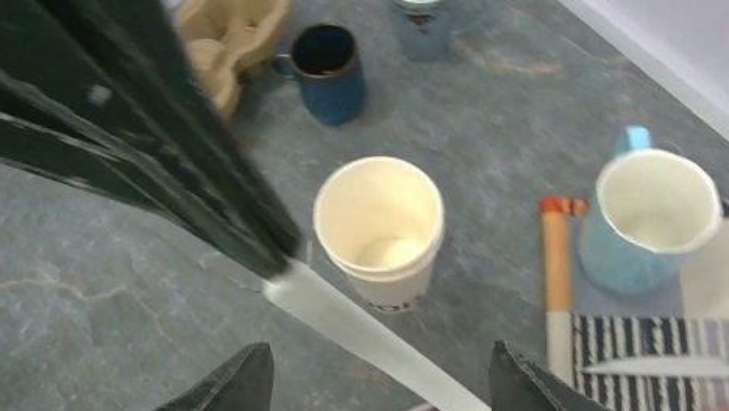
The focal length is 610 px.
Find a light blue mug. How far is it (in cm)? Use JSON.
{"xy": [653, 213], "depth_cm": 48.3}
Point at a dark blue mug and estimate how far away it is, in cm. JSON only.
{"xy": [320, 60], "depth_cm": 57.5}
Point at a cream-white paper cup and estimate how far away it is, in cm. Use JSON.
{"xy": [380, 208], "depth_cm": 48.4}
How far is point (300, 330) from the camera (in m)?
0.53
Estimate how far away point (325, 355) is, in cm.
51.8
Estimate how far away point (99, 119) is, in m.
0.10
